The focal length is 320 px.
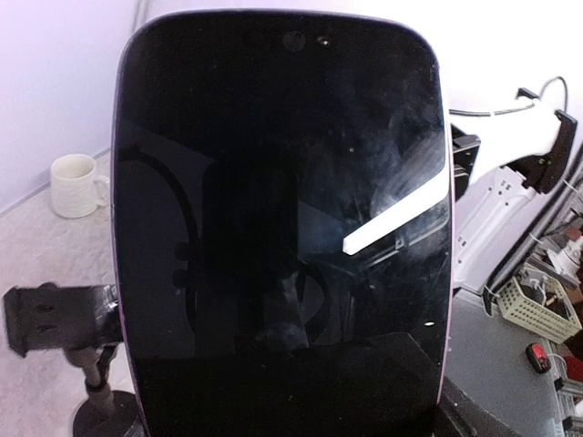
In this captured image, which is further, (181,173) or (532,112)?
(532,112)

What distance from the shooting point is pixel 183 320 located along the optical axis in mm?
64

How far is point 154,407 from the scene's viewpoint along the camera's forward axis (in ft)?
0.207

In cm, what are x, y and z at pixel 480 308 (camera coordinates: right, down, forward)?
(45.9, 21.7, 67.3)

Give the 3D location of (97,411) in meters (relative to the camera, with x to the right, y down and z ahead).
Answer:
(-0.220, 0.218, 0.272)

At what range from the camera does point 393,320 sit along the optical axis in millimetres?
69

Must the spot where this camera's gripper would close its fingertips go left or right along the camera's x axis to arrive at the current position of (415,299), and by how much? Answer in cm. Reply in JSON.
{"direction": "right", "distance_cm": 2.7}

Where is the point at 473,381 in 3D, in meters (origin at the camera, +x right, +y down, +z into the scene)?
(0.340, 0.306, 0.485)

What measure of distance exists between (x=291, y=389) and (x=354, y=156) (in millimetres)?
54

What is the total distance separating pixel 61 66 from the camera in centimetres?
46.5

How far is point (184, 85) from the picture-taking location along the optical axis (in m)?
0.062

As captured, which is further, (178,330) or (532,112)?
(532,112)

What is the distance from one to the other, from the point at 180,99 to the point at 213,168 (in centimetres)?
1.7

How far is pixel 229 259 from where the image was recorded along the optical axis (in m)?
0.065

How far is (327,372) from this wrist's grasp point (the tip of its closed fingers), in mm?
32

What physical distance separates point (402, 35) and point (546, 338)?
96.3cm

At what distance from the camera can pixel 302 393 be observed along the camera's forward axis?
0.219 ft

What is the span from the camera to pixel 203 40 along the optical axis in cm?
6.2

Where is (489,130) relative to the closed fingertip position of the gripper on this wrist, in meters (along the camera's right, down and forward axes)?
(0.192, -0.138, 0.173)

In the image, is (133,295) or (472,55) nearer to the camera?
(133,295)

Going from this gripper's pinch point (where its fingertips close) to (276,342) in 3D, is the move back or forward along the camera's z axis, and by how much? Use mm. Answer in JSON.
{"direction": "back", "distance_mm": 28}

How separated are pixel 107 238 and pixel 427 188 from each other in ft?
1.831

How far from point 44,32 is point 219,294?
2.080 feet

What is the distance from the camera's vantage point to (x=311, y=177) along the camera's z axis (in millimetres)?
66

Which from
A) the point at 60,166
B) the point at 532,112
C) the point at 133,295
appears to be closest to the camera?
the point at 133,295

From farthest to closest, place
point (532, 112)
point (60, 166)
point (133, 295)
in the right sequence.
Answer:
point (60, 166)
point (532, 112)
point (133, 295)

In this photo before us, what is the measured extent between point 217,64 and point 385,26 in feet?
0.135
